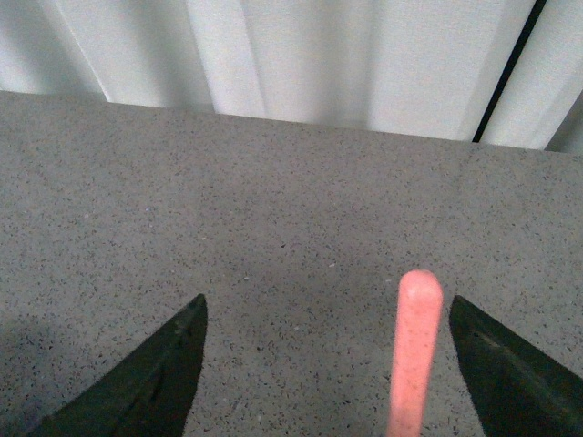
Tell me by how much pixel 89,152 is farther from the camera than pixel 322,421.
0.182 m
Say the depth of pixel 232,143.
0.411 m
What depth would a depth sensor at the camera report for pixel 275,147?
0.401 m
